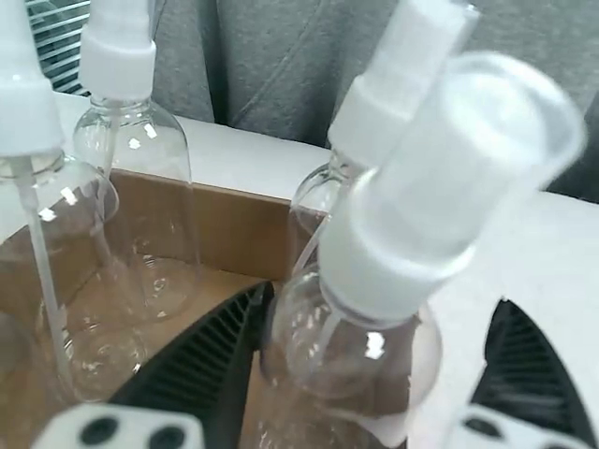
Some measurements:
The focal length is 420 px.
How far into the scene is pixel <237, 50>, counting from the camera, in cm? No need to be exact.
=> 34 cm.
How far away does pixel <283, 28> sit from the point where this was shot, in cm? No need to be exact.
=> 32 cm.
Give me the depth of pixel <57, 176>. Use cm. No need to be exact.
=> 11 cm.
I want to know how far pixel <460, 337> is from pixel <285, 109>. Use cm. No need to be exact.
=> 23 cm.
I'd like the distance from the camera to pixel <285, 109>. Use cm. No need to be exact.
=> 36 cm.
